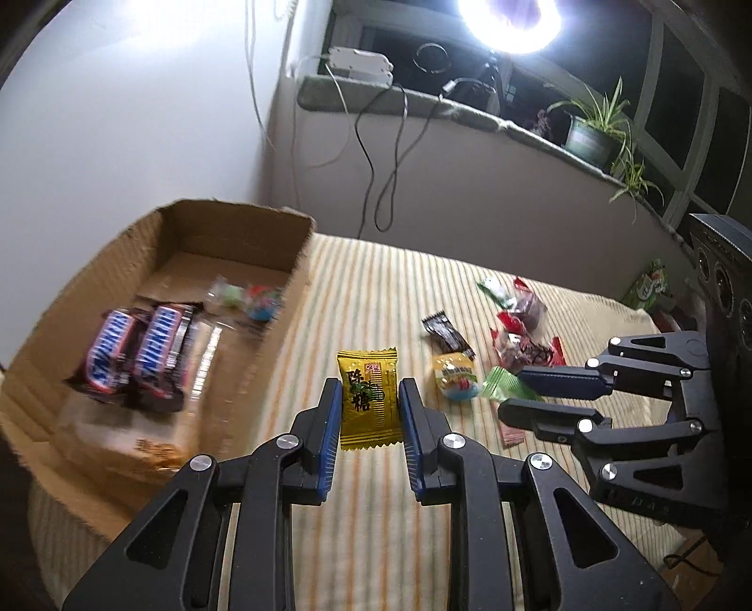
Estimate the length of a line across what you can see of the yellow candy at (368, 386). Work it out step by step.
Actual size ≈ 4.3 cm
Opposite edges: (367, 350), (371, 448)
Size in the image = sqrt((371 - 367)^2 + (448 - 350)^2) = 98 px
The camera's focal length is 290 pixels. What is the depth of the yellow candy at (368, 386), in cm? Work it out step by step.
Depth = focal length * actual size / size in the image = 290 * 4.3 / 98 = 12.7 cm
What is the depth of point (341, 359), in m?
0.127
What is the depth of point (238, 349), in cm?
19.4
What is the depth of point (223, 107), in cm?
29.6
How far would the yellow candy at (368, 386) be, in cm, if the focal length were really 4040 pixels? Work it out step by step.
Depth = focal length * actual size / size in the image = 4040 * 4.3 / 98 = 177.3 cm
